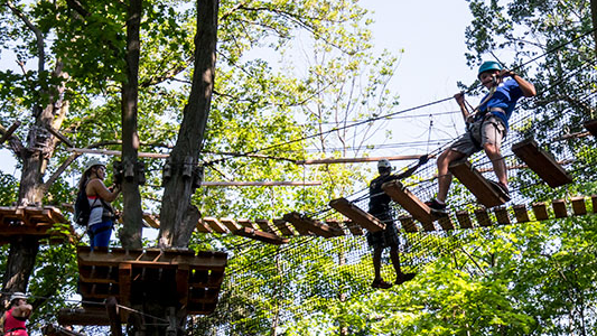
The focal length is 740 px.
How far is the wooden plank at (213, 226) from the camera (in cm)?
761.3
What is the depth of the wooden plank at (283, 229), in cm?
706.6
